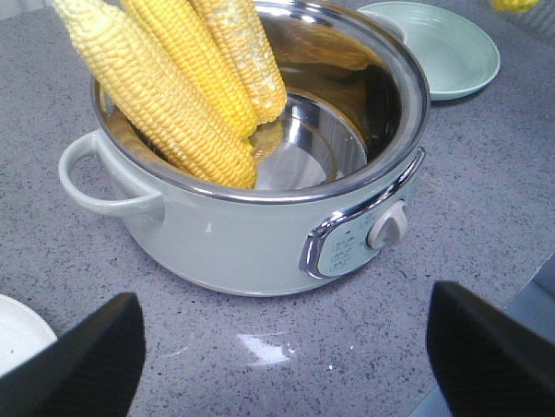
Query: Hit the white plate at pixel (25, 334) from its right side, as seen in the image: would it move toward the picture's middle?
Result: no
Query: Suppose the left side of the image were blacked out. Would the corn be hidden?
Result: yes
